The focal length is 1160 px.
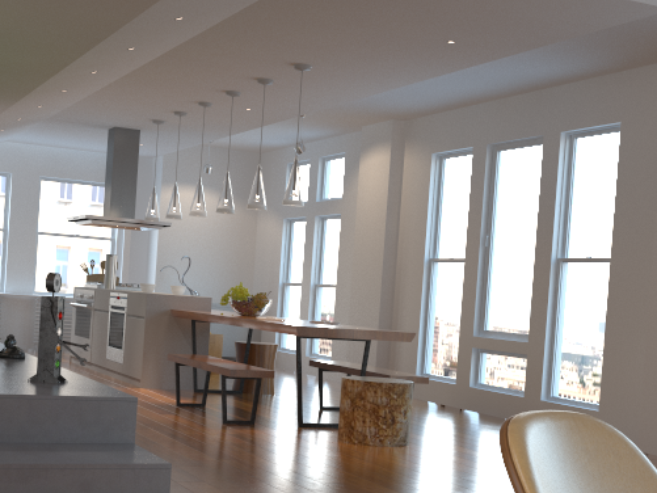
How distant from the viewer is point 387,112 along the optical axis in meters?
11.2

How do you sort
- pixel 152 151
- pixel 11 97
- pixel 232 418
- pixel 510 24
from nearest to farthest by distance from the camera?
pixel 510 24
pixel 232 418
pixel 11 97
pixel 152 151

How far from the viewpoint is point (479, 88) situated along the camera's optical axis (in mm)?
9679

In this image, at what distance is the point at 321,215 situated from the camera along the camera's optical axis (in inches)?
527

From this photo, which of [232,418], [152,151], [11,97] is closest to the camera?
[232,418]

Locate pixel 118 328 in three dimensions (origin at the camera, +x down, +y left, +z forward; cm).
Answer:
(77, 197, 1093)

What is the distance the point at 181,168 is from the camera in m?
14.8

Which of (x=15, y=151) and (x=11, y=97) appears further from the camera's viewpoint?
(x=15, y=151)

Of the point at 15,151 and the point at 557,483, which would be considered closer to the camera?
the point at 557,483

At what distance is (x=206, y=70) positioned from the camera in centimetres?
879

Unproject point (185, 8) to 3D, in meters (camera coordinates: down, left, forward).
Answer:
(-1.24, 0.75, 6.21)

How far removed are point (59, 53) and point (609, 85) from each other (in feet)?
13.2

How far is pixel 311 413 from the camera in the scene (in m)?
8.91

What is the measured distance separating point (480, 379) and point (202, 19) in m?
4.59

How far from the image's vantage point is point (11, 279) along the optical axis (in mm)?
14434

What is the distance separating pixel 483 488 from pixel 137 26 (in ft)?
10.2

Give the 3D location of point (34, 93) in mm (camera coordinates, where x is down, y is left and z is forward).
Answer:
(-1148, 2223, 8970)

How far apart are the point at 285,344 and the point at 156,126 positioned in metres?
3.47

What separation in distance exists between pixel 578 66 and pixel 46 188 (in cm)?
824

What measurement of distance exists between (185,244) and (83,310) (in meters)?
2.71

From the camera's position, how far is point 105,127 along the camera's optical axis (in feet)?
40.9

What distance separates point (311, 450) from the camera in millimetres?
6765

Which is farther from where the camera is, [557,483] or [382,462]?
[382,462]
